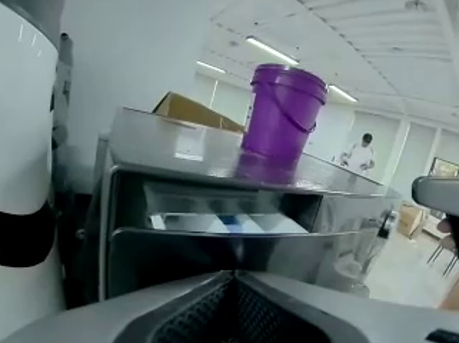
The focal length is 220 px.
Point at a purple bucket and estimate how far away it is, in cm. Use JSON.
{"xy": [289, 102], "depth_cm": 39.4}
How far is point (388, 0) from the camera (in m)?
1.65
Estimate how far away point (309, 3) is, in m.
2.31
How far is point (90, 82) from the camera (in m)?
1.21
